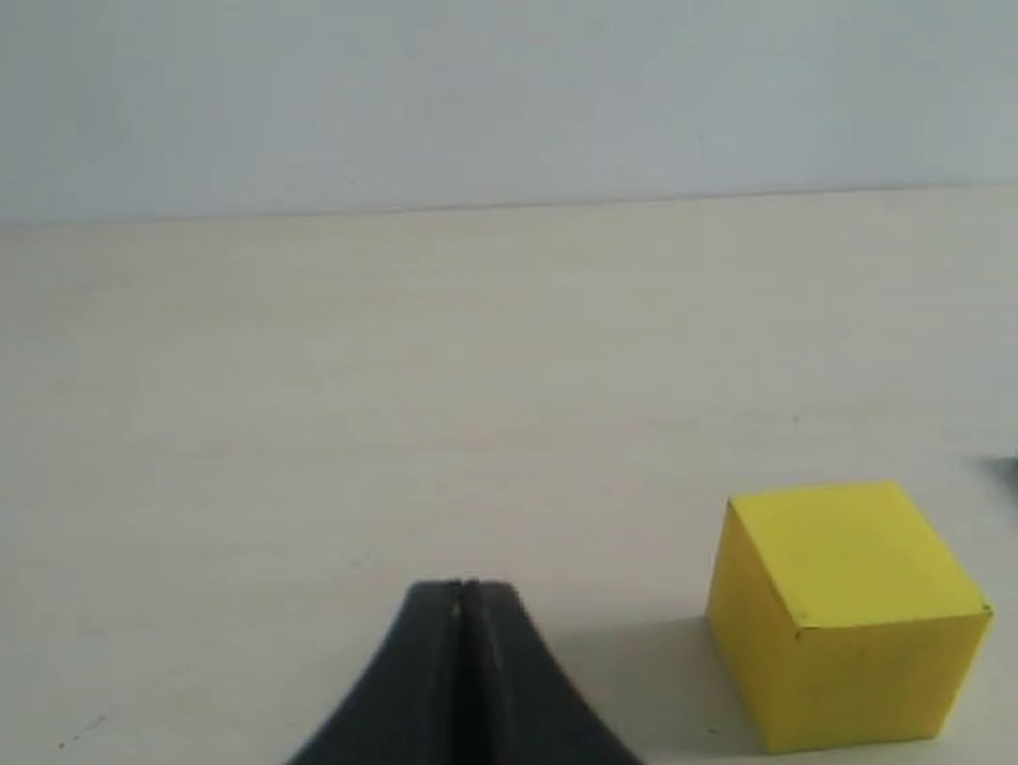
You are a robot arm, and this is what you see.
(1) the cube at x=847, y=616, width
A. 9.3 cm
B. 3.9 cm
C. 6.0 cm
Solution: A
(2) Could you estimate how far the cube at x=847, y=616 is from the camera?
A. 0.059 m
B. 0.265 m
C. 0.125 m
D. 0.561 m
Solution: B
